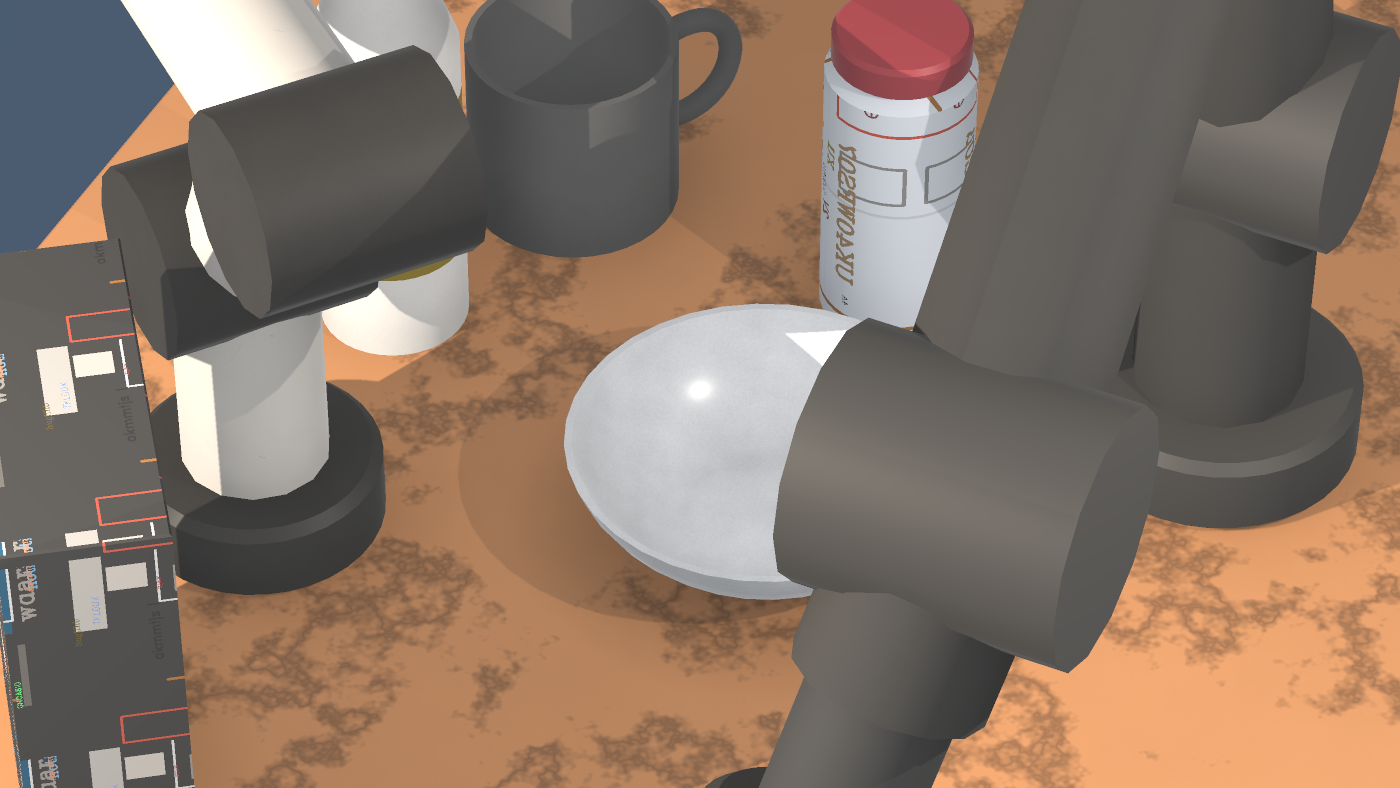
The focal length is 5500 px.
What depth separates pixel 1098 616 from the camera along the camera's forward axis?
1.726m

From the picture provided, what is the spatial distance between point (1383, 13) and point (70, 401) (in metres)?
0.726

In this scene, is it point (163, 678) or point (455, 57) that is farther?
point (455, 57)

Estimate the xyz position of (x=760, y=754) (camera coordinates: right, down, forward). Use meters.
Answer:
(0.022, 0.134, 2.043)

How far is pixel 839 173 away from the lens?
2.154m

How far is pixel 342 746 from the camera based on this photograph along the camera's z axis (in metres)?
2.046

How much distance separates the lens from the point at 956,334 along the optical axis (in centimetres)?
171.6

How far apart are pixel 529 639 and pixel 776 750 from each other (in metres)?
0.342

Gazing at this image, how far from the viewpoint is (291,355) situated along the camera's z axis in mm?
2051

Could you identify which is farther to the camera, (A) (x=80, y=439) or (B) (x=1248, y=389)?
(B) (x=1248, y=389)

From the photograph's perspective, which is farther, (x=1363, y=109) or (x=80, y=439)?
(x=1363, y=109)

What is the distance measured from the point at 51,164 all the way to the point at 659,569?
102.7 centimetres

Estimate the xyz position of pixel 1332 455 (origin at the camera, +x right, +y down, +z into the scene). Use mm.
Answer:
(244, 24, 2126)

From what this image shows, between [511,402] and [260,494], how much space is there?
0.135 m

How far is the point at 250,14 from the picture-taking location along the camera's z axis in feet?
6.361

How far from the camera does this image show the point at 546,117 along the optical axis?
7.208 feet

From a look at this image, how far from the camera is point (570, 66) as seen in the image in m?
2.286

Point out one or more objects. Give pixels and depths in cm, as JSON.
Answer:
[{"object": "mug", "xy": [584, 116], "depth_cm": 219.6}]
